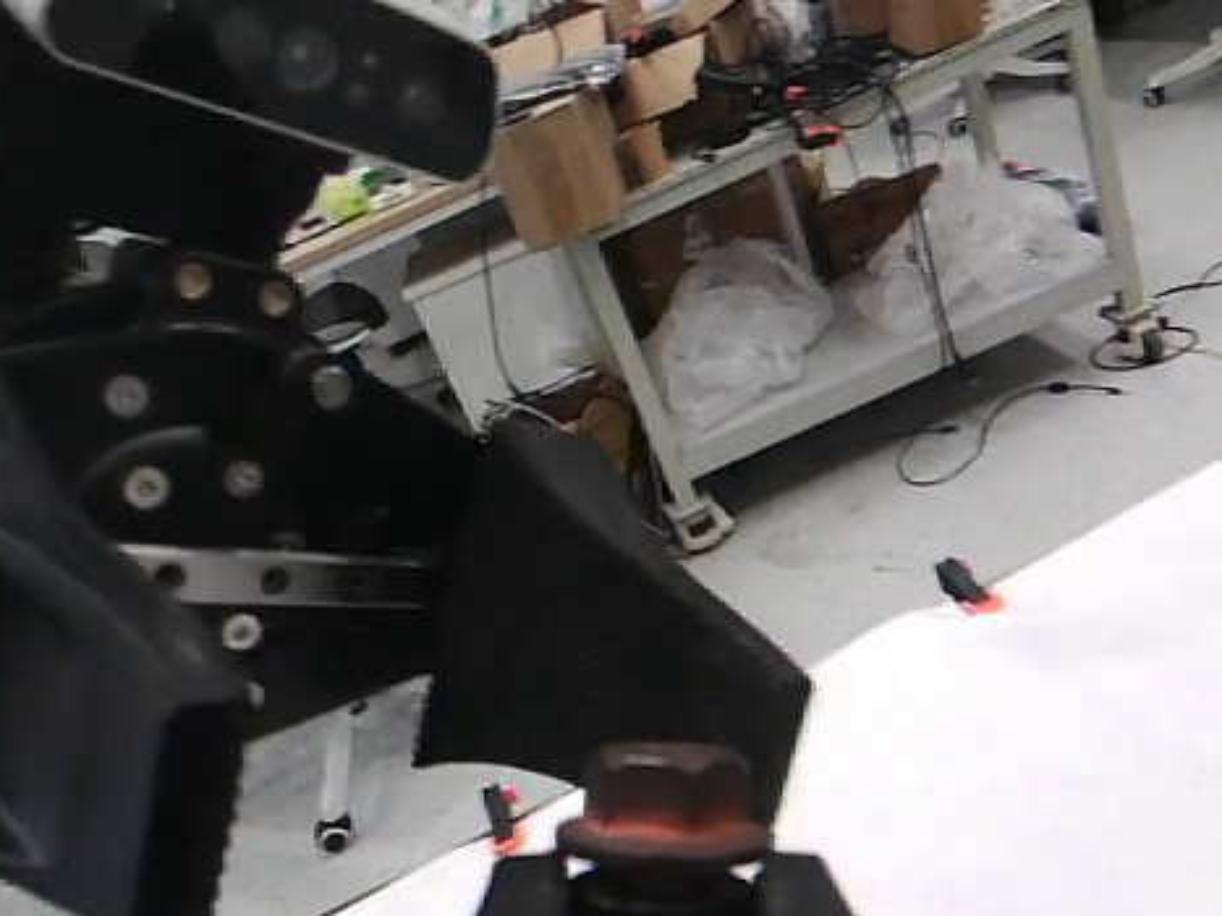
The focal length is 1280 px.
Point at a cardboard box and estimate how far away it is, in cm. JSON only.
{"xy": [556, 155], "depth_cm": 218.9}
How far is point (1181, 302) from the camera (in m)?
2.717
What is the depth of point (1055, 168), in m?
3.304
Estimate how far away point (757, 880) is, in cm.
10.9
